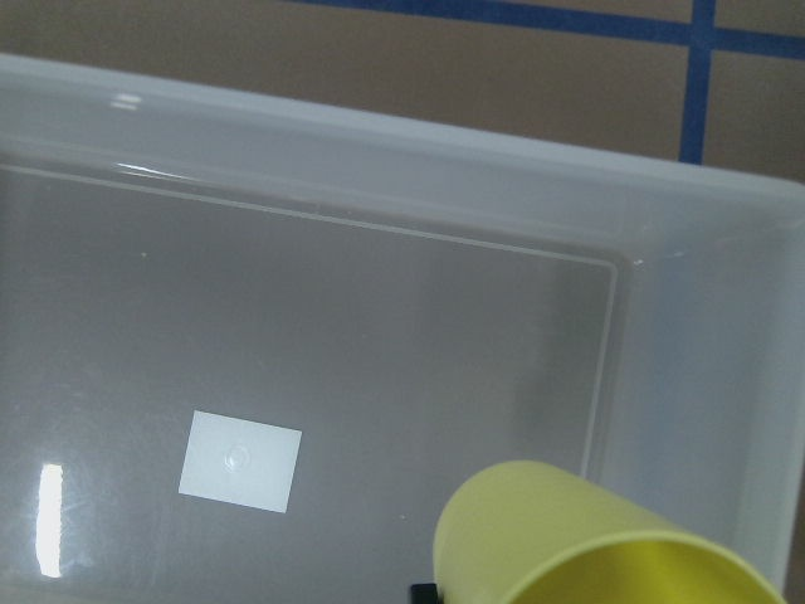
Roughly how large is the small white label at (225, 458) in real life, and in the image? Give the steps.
Real size ≈ 4.5 cm
Endpoints: (187, 451), (293, 472)
Size in pixels = √((293 − 187)² + (472 − 451)²) = 108 px
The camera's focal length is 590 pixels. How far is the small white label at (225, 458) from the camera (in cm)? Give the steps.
Distance = focal length × real size / size in pixels = 590 × 4.5 / 108 = 24.6 cm
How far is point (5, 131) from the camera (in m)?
0.229
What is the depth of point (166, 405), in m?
0.241
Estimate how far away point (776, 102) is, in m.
0.246
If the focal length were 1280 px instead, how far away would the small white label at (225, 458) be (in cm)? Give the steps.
Distance = focal length × real size / size in pixels = 1280 × 4.5 / 108 = 53.3 cm
